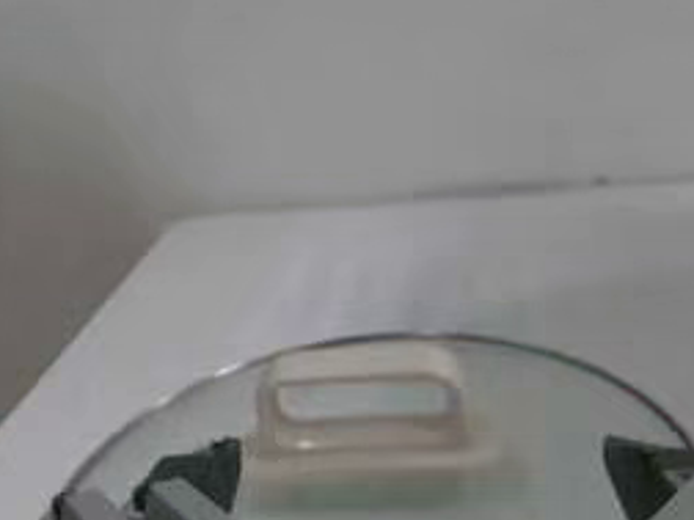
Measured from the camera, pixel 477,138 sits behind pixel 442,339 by 21.6 cm.
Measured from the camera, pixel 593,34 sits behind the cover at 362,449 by 31.5 cm.
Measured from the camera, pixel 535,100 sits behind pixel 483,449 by 34.5 cm.
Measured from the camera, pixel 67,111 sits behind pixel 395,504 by 38.0 cm.
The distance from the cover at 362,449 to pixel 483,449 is 5.0 cm.
